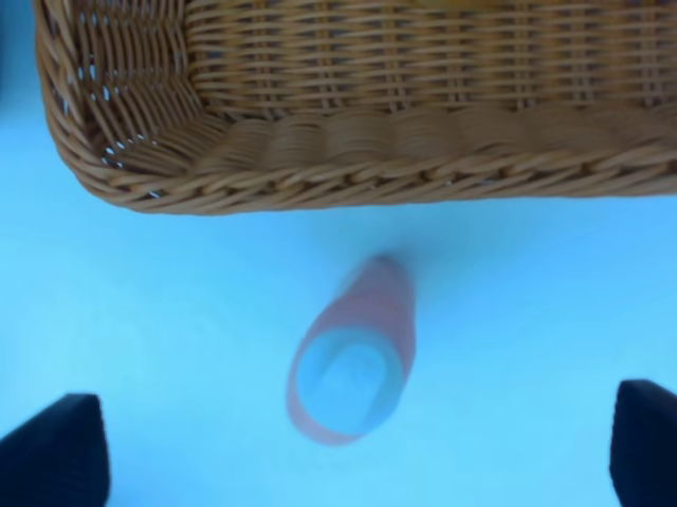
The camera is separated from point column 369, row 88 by 270 millimetres.
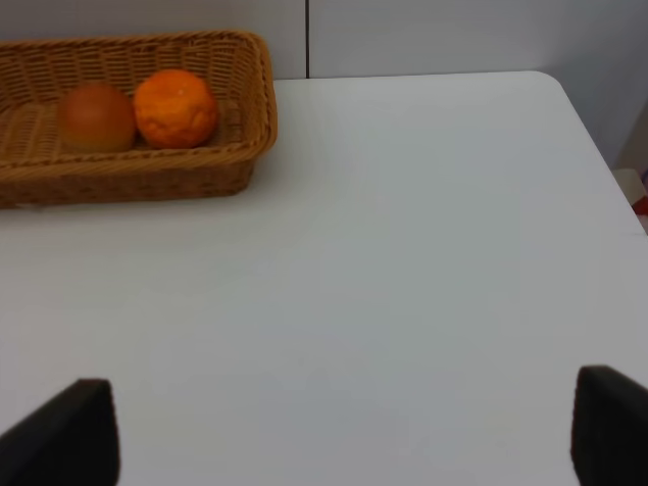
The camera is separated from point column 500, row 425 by 390 millimetres.
